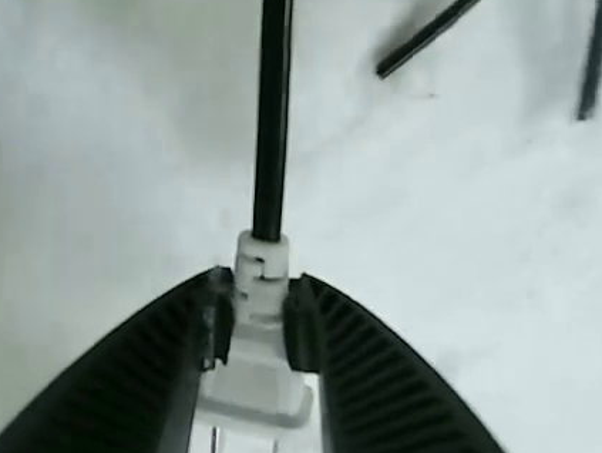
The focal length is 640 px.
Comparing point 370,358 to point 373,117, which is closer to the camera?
point 370,358

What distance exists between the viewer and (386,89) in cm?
15.1

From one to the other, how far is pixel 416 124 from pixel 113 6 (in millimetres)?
75

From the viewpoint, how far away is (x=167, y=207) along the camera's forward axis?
0.548 feet

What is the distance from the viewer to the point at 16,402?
0.202m

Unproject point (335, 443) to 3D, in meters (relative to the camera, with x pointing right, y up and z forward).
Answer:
(0.005, -0.029, 0.089)

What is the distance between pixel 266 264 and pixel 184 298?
1.7cm

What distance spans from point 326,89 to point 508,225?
0.199 ft

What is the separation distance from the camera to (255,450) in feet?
0.700

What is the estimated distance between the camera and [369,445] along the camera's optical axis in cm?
8.9

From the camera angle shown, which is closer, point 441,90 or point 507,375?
point 441,90

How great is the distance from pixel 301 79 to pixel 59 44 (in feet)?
0.184

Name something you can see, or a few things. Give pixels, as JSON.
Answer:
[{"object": "white two-prong plug", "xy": [255, 385]}]

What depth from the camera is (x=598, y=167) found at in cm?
16.2

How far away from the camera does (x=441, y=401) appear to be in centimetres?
9.6

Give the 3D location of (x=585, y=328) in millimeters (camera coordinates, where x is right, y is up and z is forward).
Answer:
(80, -28, 188)

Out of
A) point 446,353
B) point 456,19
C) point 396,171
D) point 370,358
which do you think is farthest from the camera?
point 446,353

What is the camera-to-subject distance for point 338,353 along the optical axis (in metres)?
0.108
